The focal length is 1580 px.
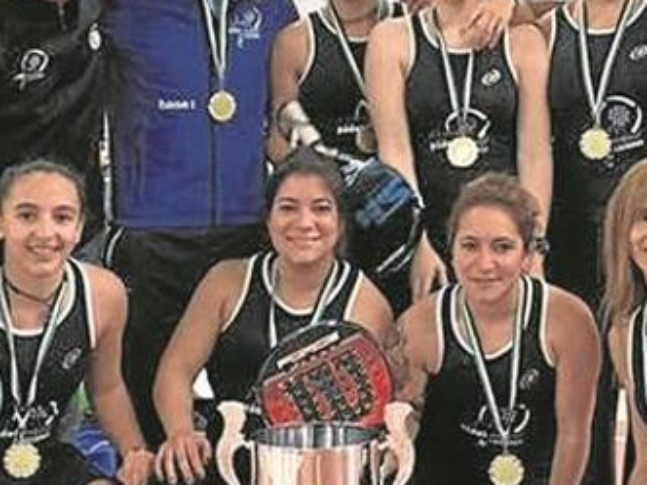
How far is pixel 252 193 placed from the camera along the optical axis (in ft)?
10.4

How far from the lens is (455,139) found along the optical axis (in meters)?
3.01

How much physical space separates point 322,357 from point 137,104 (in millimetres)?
810

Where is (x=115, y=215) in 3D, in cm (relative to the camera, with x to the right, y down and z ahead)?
(-41, -5, 319)

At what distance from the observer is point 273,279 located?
2913 mm

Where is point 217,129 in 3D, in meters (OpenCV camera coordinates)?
(-0.21, -0.22, 3.13)

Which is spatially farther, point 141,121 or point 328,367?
point 141,121

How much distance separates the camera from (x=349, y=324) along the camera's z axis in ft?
8.80

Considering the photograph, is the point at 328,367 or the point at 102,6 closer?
the point at 328,367

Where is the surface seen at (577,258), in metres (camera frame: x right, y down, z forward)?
(0.51, 0.03, 3.13)

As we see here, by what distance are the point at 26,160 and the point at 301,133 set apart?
0.54m

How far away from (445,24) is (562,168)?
0.36 metres

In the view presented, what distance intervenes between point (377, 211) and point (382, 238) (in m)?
0.08

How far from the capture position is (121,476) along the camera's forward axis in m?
2.87

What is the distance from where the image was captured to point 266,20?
320 cm

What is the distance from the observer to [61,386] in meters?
2.87

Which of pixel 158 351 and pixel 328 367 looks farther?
pixel 158 351

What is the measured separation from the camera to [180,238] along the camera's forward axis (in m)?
3.13

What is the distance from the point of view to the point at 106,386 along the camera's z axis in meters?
2.92

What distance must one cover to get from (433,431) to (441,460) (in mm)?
62

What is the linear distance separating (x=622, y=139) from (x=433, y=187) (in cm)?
37
